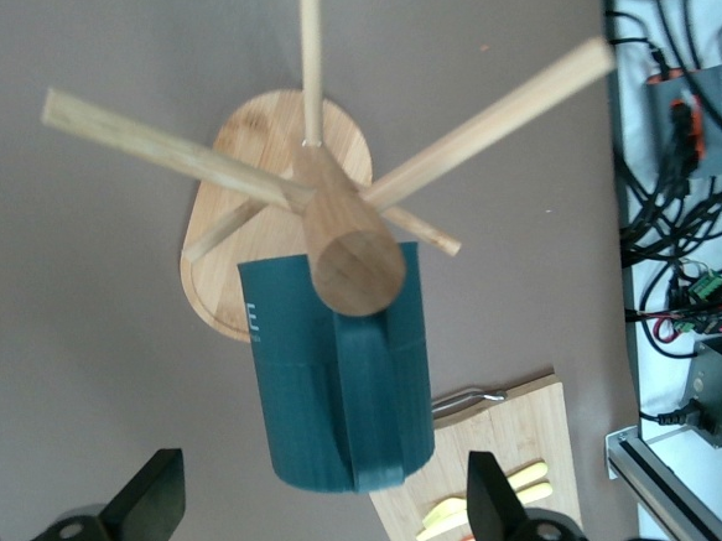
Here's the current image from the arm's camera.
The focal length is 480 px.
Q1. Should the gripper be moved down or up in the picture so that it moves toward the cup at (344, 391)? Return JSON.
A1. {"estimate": "up"}

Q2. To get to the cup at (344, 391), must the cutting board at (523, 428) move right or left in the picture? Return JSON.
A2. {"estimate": "left"}

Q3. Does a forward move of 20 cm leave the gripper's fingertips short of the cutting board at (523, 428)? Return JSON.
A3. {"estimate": true}

